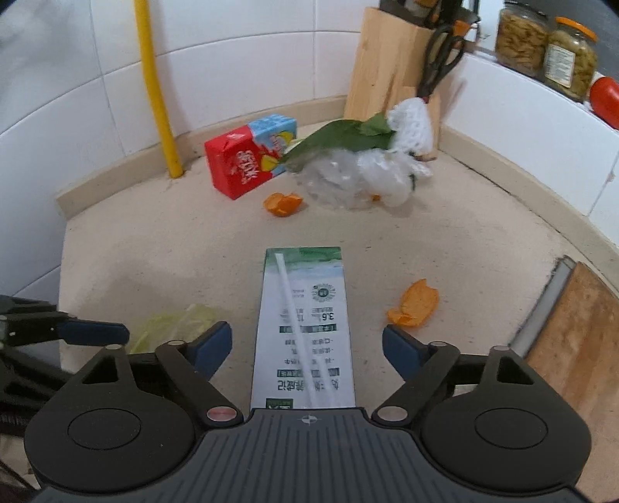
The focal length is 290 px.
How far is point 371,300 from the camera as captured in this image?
0.23 metres

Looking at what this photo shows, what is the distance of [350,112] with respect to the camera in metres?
0.42

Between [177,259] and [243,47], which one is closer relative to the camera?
[177,259]

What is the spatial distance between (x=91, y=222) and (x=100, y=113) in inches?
5.77

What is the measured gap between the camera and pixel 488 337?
0.644ft

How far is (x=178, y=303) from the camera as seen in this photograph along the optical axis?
8.78 inches

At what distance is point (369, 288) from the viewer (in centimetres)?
23.3

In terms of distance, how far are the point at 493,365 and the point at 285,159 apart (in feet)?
0.90

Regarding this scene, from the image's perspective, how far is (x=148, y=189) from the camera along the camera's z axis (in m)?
0.34

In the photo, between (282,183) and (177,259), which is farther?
(282,183)

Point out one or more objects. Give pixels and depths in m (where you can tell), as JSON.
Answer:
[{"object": "green-and-white milk carton", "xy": [305, 329]}, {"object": "glossy red juice box", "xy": [247, 163], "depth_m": 0.303}, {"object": "scissors", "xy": [441, 58], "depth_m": 0.259}, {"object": "wooden knife block", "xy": [387, 65], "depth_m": 0.302}, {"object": "yellow pipe", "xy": [156, 89], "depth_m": 0.285}, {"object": "dark green leaf", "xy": [341, 139], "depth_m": 0.263}]

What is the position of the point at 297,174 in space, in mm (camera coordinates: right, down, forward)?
(-14, -96, 298)

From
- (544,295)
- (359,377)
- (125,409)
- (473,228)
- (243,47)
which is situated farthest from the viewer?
(243,47)

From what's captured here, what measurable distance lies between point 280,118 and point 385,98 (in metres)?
0.15

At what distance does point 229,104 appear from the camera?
38.1 cm

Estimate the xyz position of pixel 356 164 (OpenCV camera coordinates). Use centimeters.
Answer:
(4.2, -9.2, 25.2)

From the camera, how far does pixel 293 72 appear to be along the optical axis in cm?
39.9

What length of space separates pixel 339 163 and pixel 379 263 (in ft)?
0.33
